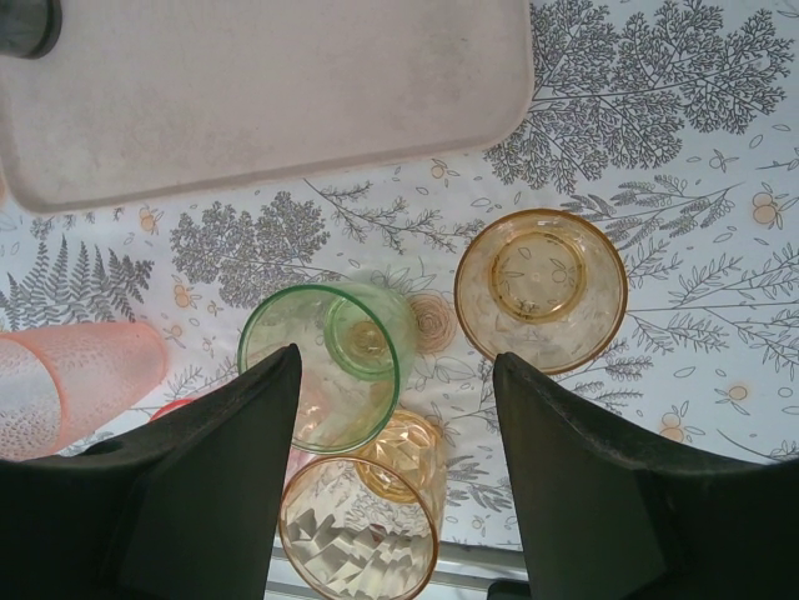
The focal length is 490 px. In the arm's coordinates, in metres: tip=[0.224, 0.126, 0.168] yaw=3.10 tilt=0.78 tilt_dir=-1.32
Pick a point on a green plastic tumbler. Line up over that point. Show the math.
Green plastic tumbler: pixel (353, 330)
Going straight down, the gripper lands at: (471, 296)
Offset right in the image ≈ -0.076 m
Offset up in the image ≈ -0.025 m
Image right, in the arm's axes = (cos(yaw), sin(yaw)) = (cos(3.10), sin(3.10)) = (-0.999, 0.042)
Image up, in the arm's axes = (-sin(yaw), cos(yaw)) = (-0.042, -0.999)
Move = offset right × image right + offset up × image up = -0.076 × (-0.999, 0.042) + (-0.025) × (-0.042, -0.999) = (0.077, 0.022) m
Target = tip + move = (0.224, 0.126) + (0.077, 0.022) = (0.301, 0.148) m
Distance to move = √(0.077² + 0.022²) = 0.080 m
Lined up before moving (within 0.02 m)? 0.080 ≥ 0.02, so no
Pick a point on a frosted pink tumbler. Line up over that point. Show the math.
Frosted pink tumbler: pixel (70, 378)
Going straight down, the gripper lands at: (471, 296)
Offset right in the image ≈ -0.211 m
Offset up in the image ≈ -0.043 m
Image right, in the arm's axes = (cos(yaw), sin(yaw)) = (cos(3.10), sin(3.10)) = (-0.999, 0.042)
Image up, in the arm's axes = (-sin(yaw), cos(yaw)) = (-0.042, -0.999)
Move = offset right × image right + offset up × image up = -0.211 × (-0.999, 0.042) + (-0.043) × (-0.042, -0.999) = (0.213, 0.034) m
Target = tip + move = (0.224, 0.126) + (0.213, 0.034) = (0.437, 0.160) m
Distance to move = √(0.213² + 0.034²) = 0.216 m
Lined up before moving (within 0.02 m)? 0.216 ≥ 0.02, so no
